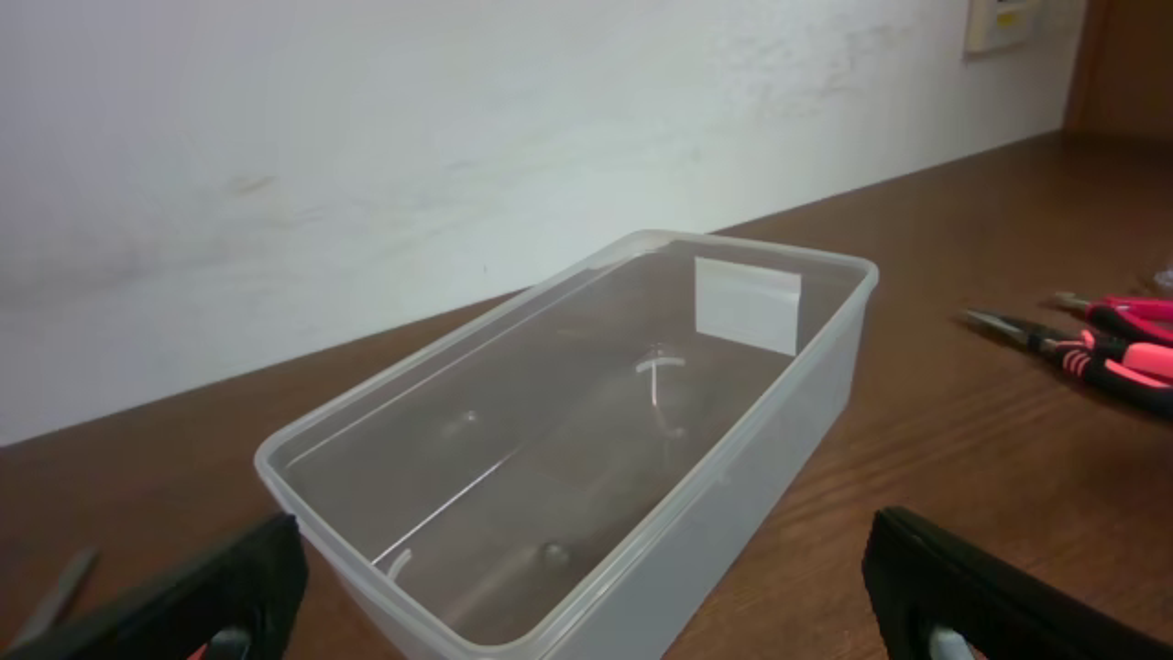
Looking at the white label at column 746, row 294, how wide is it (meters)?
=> 0.076 meters
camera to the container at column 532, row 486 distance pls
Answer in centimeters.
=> 37.7 centimeters
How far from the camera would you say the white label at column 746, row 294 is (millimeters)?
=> 423 millimeters
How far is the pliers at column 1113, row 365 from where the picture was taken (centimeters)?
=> 36.9 centimeters
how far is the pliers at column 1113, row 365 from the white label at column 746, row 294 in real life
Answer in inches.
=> 9.0 inches
